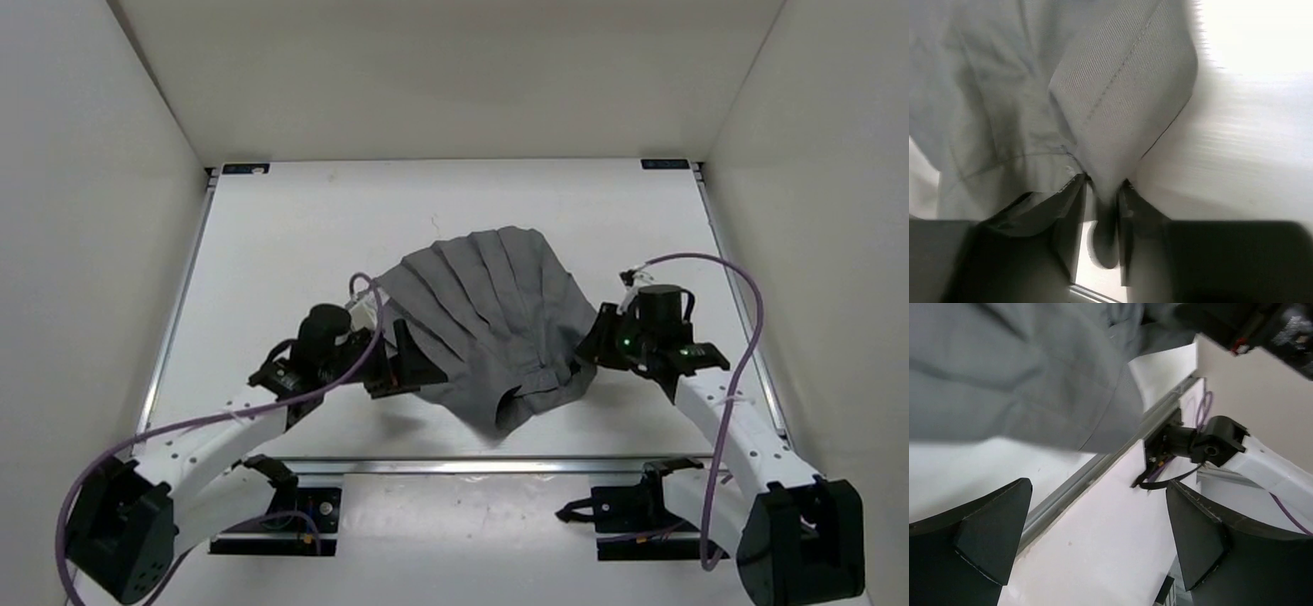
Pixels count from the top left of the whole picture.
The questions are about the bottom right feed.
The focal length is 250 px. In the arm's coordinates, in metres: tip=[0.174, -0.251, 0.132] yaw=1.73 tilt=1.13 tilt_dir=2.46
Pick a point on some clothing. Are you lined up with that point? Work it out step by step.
Clothing: at (1022, 372)
Where the gripper would land if lowered straight down: (985, 459)
Gap right in the image: about 0.025 m
Gap up in the image: about 0.071 m
Image right, in the arm's axes = (cos(yaw), sin(yaw)) = (cos(1.73), sin(1.73)) = (-0.159, 0.987)
Image up, in the arm's axes = (-sin(yaw), cos(yaw)) = (-0.987, -0.159)
Move = gap right * image right + gap up * image up = 0.025 * (-0.159, 0.987) + 0.071 * (-0.987, -0.159) = (-0.074, 0.013) m
Goal = tip + move = (0.174, -0.251) + (-0.074, 0.013) = (0.100, -0.238) m
Distance to move = sqrt((-0.074)^2 + 0.013^2) = 0.075 m
Lined up (within 0.02 m)? 0.075 >= 0.02, so no
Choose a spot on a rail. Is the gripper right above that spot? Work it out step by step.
Rail: at (1092, 473)
Where the gripper would land if lowered straight down: (985, 459)
Gap right in the image: about 0.152 m
Gap up in the image: about -0.054 m
Image right, in the arm's axes = (cos(yaw), sin(yaw)) = (cos(1.73), sin(1.73)) = (-0.159, 0.987)
Image up, in the arm's axes = (-sin(yaw), cos(yaw)) = (-0.987, -0.159)
Move = gap right * image right + gap up * image up = 0.152 * (-0.159, 0.987) + (-0.054) * (-0.987, -0.159) = (0.029, 0.159) m
Goal = tip + move = (0.174, -0.251) + (0.029, 0.159) = (0.203, -0.092) m
Distance to move = sqrt(0.029^2 + 0.159^2) = 0.162 m
Lined up (within 0.02 m)? 0.162 >= 0.02, so no
